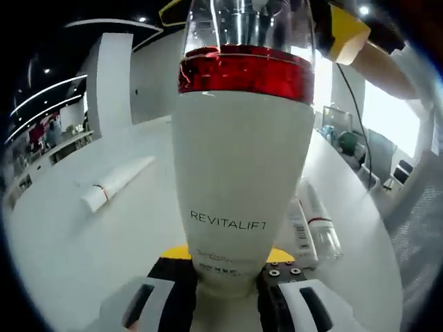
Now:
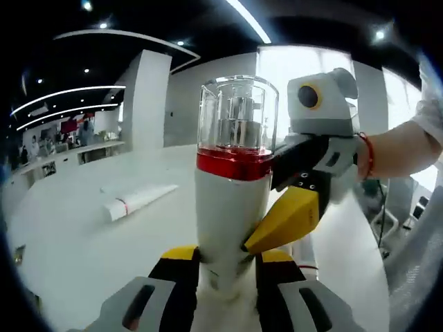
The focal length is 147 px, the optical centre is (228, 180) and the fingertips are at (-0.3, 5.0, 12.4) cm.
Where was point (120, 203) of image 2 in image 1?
[97, 189]
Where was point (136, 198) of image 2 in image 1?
[114, 180]
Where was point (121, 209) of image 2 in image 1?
[100, 197]
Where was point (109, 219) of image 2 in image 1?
[90, 211]
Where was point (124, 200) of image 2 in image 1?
[101, 185]
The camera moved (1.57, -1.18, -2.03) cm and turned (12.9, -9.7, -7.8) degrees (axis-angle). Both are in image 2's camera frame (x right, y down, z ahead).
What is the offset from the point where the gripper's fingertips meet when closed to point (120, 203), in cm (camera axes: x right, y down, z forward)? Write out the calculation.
Same point in image 1: (97, 189)
Lens distortion: too large to triangulate
Depth by eye ≈ 19.4 cm
Right of the camera ≈ -18.1 cm
Down from the camera ≈ 3.8 cm
From the fingertips = (right, down, depth) - fingertips = (-18.1, 3.8, 19.4) - (-0.3, 5.0, 12.4) = (-17.8, -1.2, 7.0) cm
Would the fingertips close on that exact spot? no
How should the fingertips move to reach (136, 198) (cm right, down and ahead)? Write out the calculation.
Same point in image 1: (114, 180)
Lens distortion: too large to triangulate
Depth by eye ≈ 22.9 cm
Right of the camera ≈ -16.7 cm
Down from the camera ≈ 3.4 cm
From the fingertips = (right, down, depth) - fingertips = (-16.7, 3.4, 22.9) - (-0.3, 5.0, 12.4) = (-16.4, -1.6, 10.5) cm
Would the fingertips close on that exact spot? no
